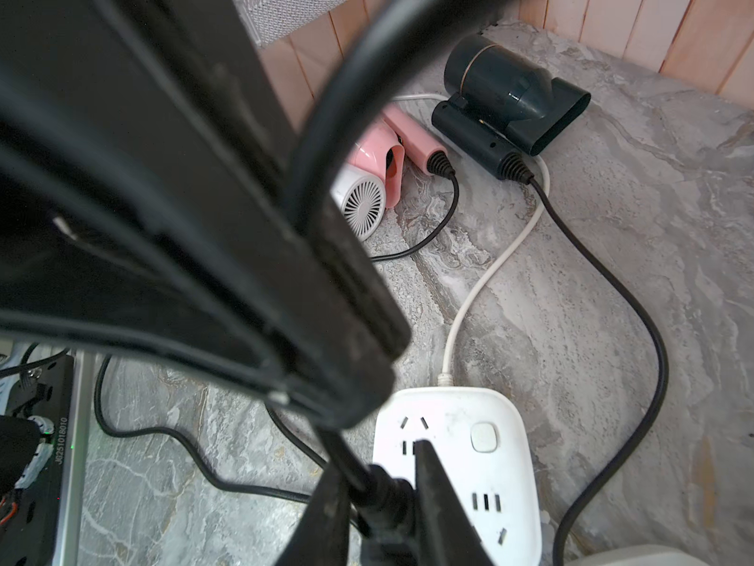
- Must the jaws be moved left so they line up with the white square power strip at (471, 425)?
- no
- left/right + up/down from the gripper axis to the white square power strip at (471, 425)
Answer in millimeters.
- 53 millimeters right and 80 millimeters down
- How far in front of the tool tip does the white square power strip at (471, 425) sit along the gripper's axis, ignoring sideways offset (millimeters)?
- 79 millimeters
